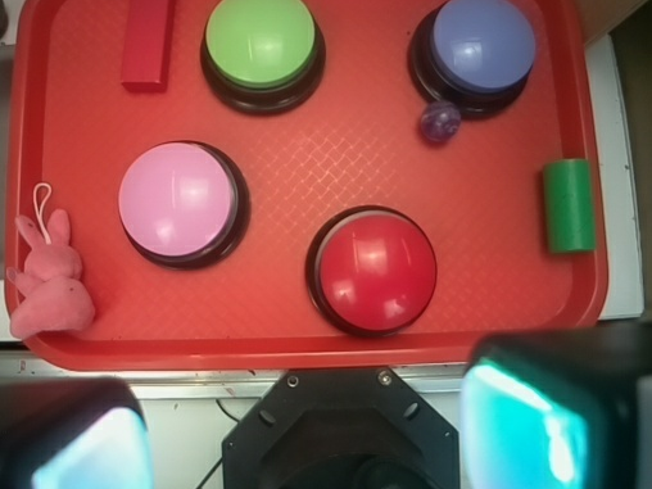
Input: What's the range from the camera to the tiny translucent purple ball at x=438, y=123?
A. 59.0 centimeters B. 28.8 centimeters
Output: B
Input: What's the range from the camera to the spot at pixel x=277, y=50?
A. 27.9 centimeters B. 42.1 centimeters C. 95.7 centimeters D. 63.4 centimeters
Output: A
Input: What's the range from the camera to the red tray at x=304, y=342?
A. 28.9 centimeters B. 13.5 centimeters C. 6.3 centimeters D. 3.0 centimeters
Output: A
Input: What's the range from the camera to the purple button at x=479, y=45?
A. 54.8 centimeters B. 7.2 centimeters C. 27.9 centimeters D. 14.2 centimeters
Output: C
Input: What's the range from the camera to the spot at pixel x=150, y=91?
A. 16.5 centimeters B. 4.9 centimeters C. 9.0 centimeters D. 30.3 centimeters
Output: D
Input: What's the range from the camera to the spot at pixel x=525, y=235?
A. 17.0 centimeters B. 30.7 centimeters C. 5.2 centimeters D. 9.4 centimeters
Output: B
